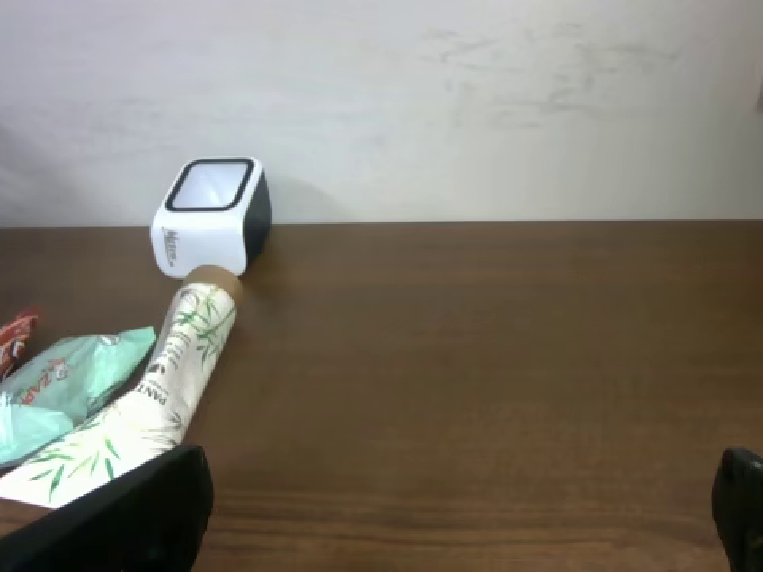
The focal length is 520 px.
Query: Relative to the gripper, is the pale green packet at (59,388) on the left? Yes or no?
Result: yes
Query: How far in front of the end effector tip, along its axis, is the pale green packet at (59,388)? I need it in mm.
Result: roughly 183 mm
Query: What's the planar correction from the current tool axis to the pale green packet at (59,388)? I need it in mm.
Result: 245 mm left / 116 mm down
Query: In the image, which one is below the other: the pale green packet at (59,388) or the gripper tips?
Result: the gripper tips
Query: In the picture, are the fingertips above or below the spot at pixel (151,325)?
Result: below
